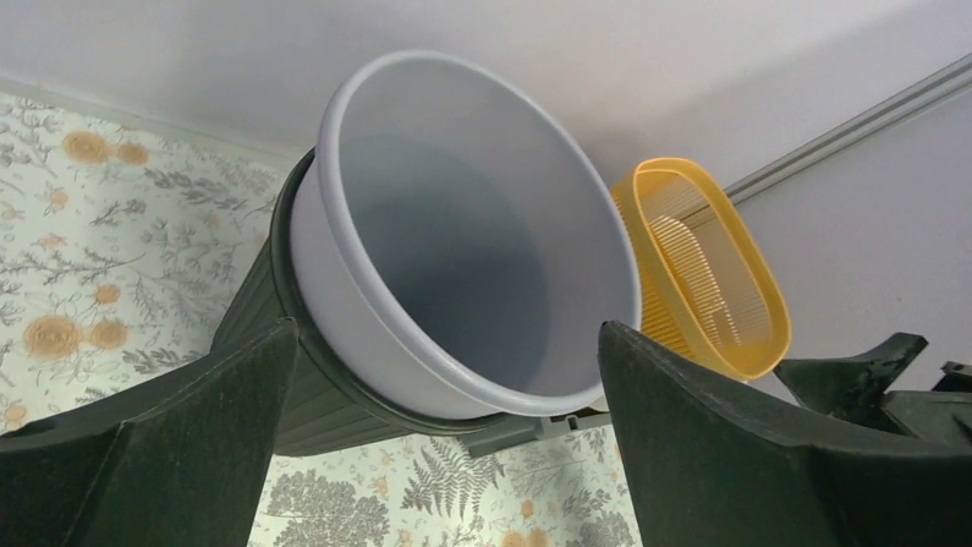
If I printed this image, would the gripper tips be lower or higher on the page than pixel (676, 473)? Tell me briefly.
The gripper tips are higher in the image.
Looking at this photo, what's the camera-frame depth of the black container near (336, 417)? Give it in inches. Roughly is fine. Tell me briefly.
Depth: 14 in.
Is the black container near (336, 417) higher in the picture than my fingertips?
No.
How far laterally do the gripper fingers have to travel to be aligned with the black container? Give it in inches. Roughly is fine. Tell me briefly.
Should be 3 in left.
